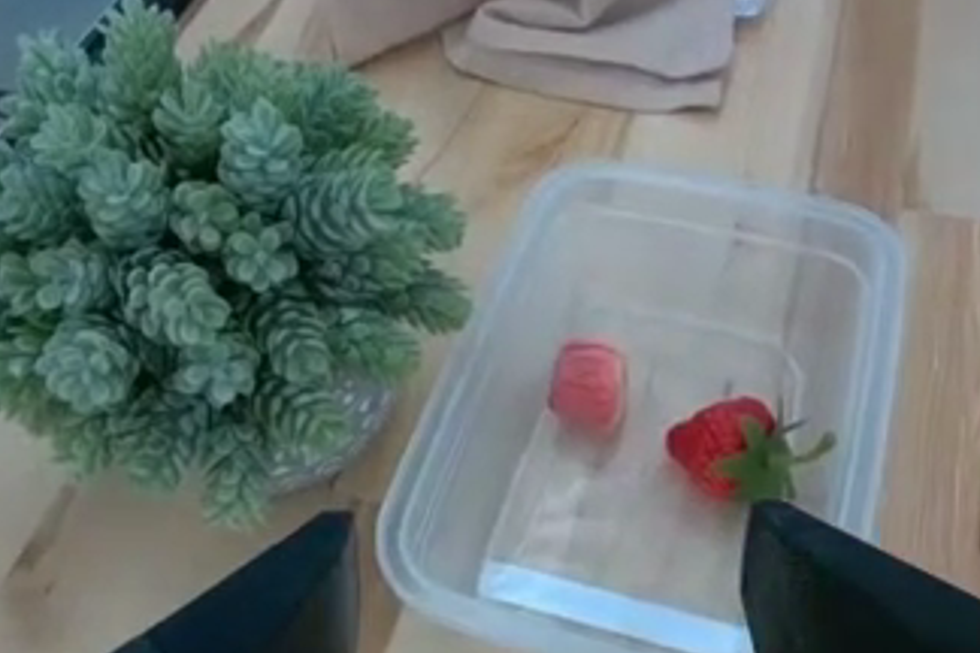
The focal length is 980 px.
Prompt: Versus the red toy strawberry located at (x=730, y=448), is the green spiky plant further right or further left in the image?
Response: left

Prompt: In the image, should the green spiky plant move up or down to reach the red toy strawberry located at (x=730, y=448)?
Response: down

